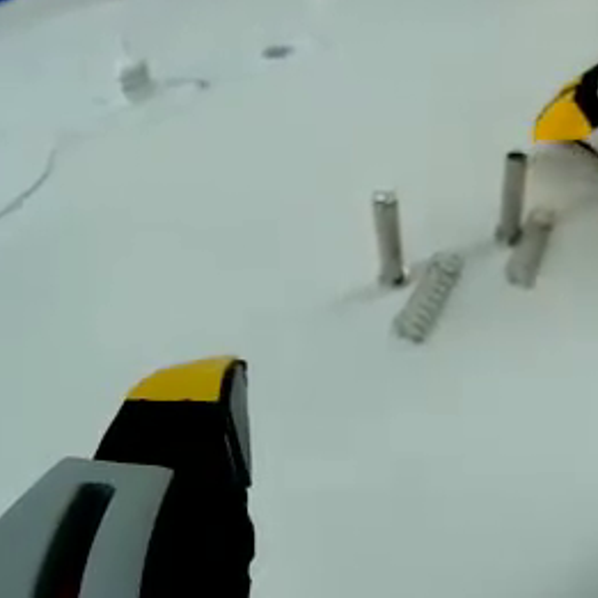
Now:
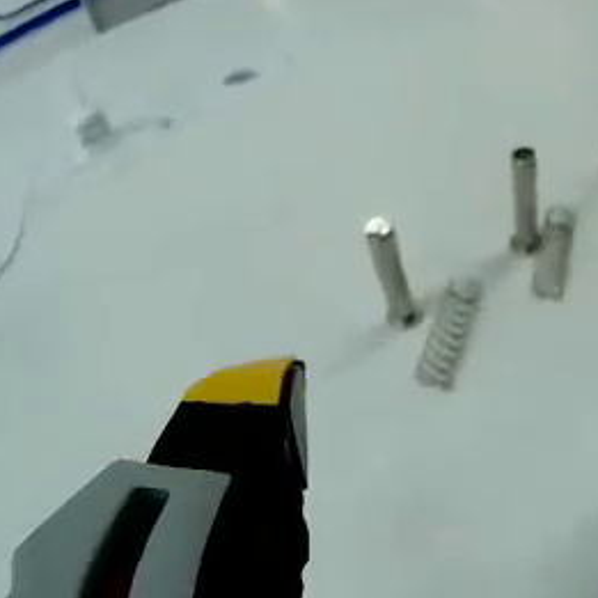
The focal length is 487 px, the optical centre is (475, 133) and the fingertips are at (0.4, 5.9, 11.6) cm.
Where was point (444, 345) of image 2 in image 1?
[424, 308]
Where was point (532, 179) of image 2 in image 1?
[522, 181]
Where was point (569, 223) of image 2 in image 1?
[550, 223]
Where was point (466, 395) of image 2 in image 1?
[439, 354]
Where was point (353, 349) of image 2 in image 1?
[343, 299]
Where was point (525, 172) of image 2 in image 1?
[517, 173]
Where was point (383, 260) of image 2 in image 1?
[384, 225]
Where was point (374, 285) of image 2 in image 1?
[371, 247]
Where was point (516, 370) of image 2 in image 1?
[482, 338]
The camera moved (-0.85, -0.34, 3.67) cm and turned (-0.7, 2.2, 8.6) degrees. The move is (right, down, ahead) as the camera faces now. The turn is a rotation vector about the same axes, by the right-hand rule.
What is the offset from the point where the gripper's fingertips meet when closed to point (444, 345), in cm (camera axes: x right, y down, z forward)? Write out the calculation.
In image 1: (424, 308)
Lens distortion: too large to triangulate
Depth ≈ 19.6 cm
Right of the camera ≈ -1.3 cm
Down from the camera ≈ 9.1 cm
Offset = (right, down, depth) − fingertips = (-1.3, 9.1, 19.6) − (0.4, 5.9, 11.6) = (-1.7, 3.2, 8.0) cm
Is that point where the fingertips would close? no
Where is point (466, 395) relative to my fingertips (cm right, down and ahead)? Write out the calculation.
In image 1: (439, 354)
Lens distortion: too large to triangulate
Depth ≈ 17.8 cm
Right of the camera ≈ -0.4 cm
Down from the camera ≈ 10.7 cm
Offset = (right, down, depth) − fingertips = (-0.4, 10.7, 17.8) − (0.4, 5.9, 11.6) = (-0.8, 4.8, 6.2) cm
Is that point where the fingertips would close? no
